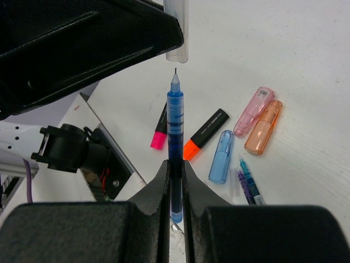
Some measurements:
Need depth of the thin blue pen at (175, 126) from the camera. 12.2 cm
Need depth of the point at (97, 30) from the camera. 9.1 cm
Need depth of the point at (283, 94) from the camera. 31.7 cm
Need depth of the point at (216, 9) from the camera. 45.4 cm
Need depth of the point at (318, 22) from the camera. 31.9 cm
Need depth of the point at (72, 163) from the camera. 41.0 cm
